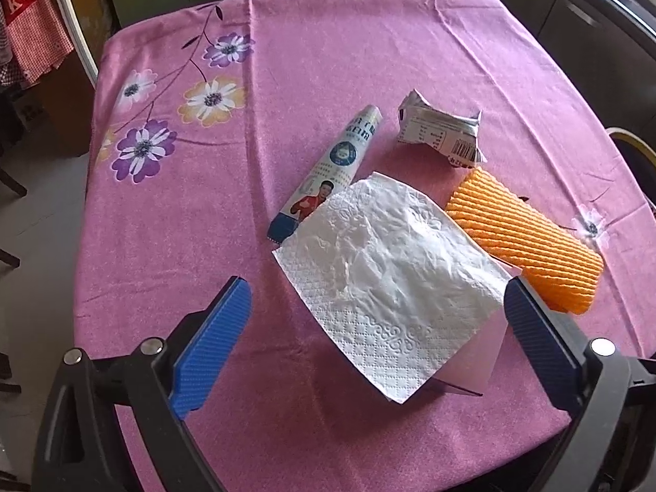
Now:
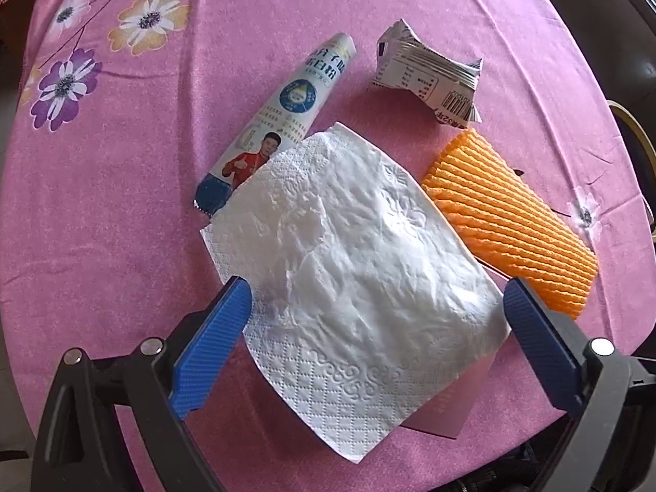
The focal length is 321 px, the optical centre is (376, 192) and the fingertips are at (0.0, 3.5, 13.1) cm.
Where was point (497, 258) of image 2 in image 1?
[506, 260]
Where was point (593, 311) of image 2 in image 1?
[610, 308]
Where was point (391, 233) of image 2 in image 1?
[416, 234]
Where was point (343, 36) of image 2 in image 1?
[372, 107]
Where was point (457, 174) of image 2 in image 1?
[467, 200]
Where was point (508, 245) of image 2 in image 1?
[514, 250]
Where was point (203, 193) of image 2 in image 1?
[275, 227]
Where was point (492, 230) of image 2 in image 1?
[500, 239]
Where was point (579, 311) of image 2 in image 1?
[589, 303]
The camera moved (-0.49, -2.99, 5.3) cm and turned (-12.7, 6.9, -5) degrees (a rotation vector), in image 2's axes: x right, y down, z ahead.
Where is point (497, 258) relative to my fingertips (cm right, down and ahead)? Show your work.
Same point in image 1: (506, 260)
Lens distortion: small
With the camera's turn undone = (506, 260) rotated by (12.7, -6.9, 5) degrees = (457, 195)
Parallax in y = 195 - 258 = -63 px
Pixels from centre = 195 - 192 = 3 px
Depth = (focal length * move down - pixels from centre * move ahead) / parallax = (321 * (-2.99) - 3 * 5.3) / (-63) = (-959.79 - 15.9) / (-63) = -975.69 / (-63) = 15.5 cm
Right of the camera ≈ 6.3 cm
Down from the camera ≈ 3.4 cm
From the fingertips = (right, down, depth) - fingertips = (6.3, 3.4, 15.5) - (0.0, 3.5, 13.1) = (6.3, -0.1, 2.4) cm
Between the fingers? no
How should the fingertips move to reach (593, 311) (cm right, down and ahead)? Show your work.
Same point in image 1: (610, 308)
Lens distortion: too large to triangulate
Estimated depth ≈ 20.6 cm
Right of the camera ≈ 17.9 cm
Down from the camera ≈ 9.7 cm
From the fingertips = (right, down, depth) - fingertips = (17.9, 9.7, 20.6) - (0.0, 3.5, 13.1) = (17.9, 6.2, 7.5) cm
Between the fingers? no
